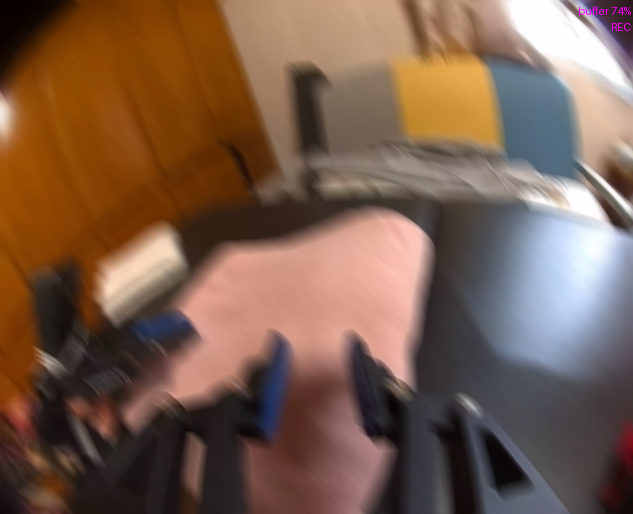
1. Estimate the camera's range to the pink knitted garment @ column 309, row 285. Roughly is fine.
7 inches
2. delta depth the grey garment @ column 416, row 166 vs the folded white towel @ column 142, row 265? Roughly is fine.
9 inches
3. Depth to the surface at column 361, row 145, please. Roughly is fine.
35 inches
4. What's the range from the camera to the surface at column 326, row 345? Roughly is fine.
5 inches
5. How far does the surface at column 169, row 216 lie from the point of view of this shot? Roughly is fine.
36 inches
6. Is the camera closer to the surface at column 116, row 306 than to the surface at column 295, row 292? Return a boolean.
false
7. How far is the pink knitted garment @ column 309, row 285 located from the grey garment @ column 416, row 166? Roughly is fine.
26 inches
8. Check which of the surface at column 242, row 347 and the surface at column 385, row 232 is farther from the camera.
the surface at column 385, row 232
